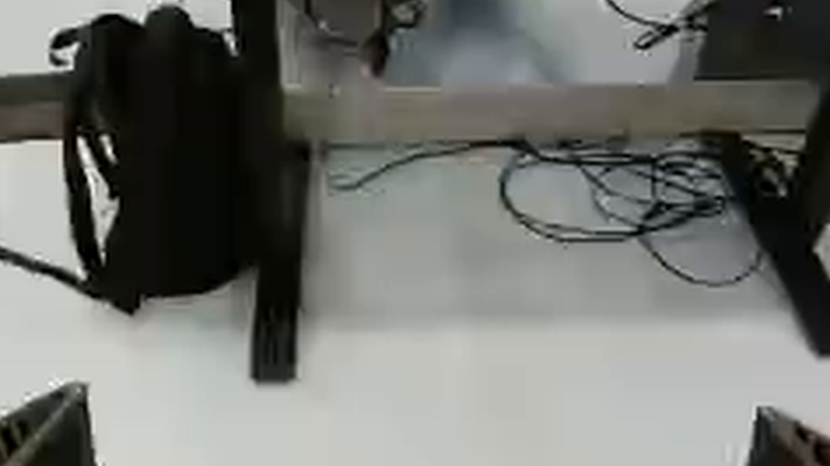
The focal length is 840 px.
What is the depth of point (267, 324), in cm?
119.4
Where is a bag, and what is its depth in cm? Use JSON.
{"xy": [155, 92], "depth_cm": 112.5}
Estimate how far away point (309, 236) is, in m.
1.403
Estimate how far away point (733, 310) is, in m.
1.298
